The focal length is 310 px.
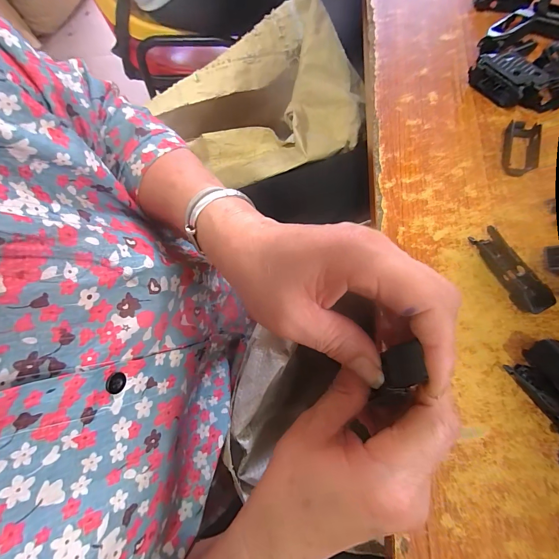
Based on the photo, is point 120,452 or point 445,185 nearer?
point 120,452

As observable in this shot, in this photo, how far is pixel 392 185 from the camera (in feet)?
0.862

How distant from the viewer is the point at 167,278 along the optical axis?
208mm

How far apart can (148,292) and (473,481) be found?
24.2 cm

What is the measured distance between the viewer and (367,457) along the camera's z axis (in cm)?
14.5

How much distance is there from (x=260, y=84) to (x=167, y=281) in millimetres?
410

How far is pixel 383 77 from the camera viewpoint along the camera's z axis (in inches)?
11.61

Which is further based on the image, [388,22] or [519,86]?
[388,22]

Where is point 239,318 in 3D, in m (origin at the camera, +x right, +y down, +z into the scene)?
(-0.046, 0.045, 0.352)

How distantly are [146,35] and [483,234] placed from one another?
29.37 inches

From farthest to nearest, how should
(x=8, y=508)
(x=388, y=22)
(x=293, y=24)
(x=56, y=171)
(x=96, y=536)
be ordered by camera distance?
(x=293, y=24)
(x=388, y=22)
(x=56, y=171)
(x=96, y=536)
(x=8, y=508)

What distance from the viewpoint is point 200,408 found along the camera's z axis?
0.939 feet

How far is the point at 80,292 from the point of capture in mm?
159

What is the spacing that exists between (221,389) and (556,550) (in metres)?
0.263

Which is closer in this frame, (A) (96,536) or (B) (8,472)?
(B) (8,472)

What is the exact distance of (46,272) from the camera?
14.4 centimetres

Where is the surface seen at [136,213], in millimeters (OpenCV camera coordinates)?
(-114, -52, 243)

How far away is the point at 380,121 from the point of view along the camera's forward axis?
28.1cm

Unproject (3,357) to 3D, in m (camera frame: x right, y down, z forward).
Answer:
(-0.128, 0.036, 0.142)

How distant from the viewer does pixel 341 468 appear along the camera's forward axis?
14.5 centimetres

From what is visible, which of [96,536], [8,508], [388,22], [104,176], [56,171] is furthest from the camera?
[388,22]

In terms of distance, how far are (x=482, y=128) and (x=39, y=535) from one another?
15.87 inches

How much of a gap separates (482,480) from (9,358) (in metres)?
0.280
